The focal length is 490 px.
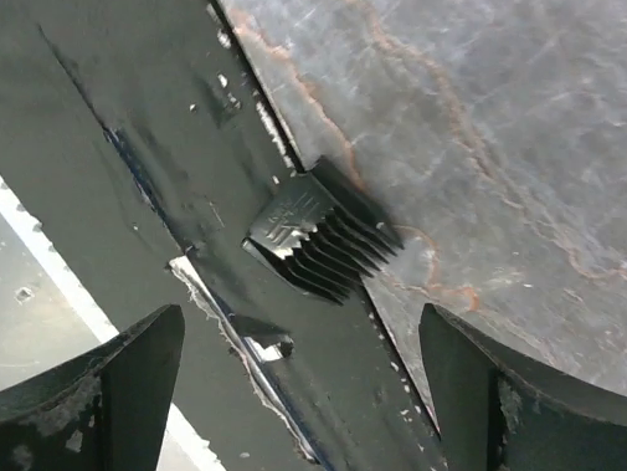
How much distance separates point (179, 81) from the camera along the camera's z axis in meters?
0.183

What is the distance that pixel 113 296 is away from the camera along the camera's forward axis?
22.1 centimetres

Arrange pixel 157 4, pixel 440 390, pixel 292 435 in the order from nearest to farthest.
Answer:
pixel 440 390 → pixel 157 4 → pixel 292 435

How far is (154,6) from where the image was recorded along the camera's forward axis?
0.173 m

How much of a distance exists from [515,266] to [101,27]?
0.186m

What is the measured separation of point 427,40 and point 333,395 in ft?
0.539

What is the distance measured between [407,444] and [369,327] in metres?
0.074

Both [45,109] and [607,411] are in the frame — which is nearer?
[607,411]

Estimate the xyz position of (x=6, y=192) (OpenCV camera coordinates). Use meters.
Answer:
(-0.132, -0.019, 0.206)

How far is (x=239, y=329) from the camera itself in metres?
0.224

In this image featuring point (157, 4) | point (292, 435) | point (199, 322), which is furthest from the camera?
point (292, 435)

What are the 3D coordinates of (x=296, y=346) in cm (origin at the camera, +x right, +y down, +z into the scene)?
(-0.8, 5.2, 22.8)

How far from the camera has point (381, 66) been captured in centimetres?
17.6

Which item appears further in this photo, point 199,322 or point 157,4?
point 199,322

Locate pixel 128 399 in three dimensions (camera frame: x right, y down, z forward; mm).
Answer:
(-39, 35, 101)

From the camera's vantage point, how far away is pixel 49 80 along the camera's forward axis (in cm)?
18.5

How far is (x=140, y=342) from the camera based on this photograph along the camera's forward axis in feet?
0.362

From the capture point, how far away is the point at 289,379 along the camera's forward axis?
23.6 centimetres

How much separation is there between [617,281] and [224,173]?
168 mm

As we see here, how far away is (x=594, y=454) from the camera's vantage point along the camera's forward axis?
0.199ft

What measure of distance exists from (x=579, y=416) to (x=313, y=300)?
15.5 centimetres

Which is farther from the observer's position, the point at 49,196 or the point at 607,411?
the point at 49,196

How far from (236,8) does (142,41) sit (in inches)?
1.47
